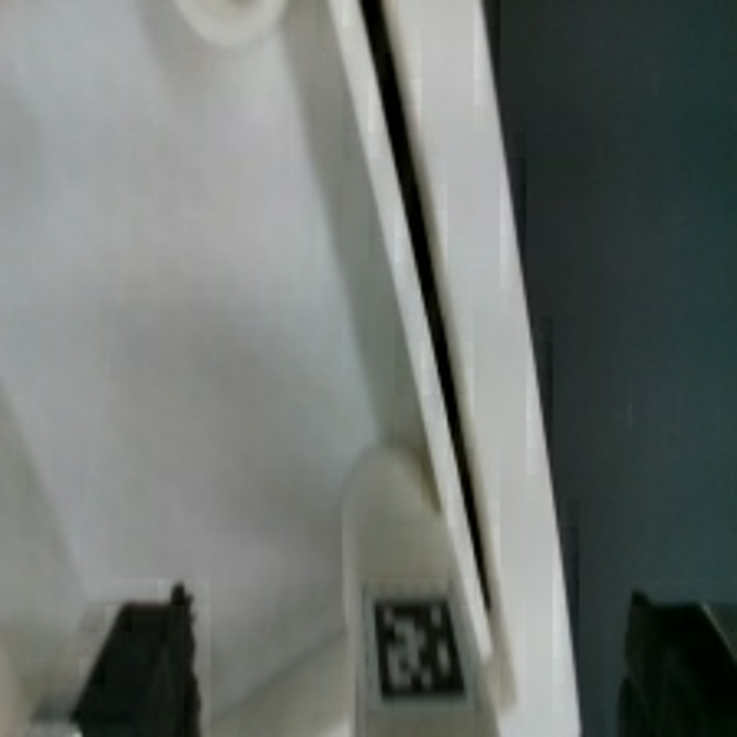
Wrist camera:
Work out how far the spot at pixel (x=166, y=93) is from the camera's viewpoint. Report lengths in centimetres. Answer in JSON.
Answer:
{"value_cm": 15.6}
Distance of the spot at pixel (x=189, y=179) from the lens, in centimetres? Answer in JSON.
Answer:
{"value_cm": 16.2}
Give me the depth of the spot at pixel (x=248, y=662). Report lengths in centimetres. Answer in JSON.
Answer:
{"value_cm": 19.8}
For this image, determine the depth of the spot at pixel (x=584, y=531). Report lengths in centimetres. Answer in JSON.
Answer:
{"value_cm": 20.8}
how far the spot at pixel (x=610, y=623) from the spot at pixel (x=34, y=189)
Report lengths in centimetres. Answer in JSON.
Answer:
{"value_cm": 22.9}
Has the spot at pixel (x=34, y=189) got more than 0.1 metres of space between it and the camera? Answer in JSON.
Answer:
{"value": true}
